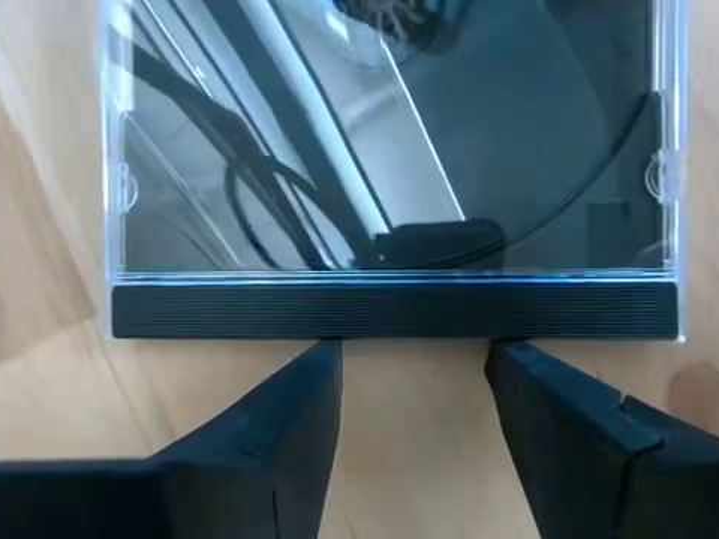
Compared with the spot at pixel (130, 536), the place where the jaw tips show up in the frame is higher.
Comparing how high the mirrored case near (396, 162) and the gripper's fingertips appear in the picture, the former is higher.
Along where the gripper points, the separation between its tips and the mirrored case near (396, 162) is 0.9 cm.
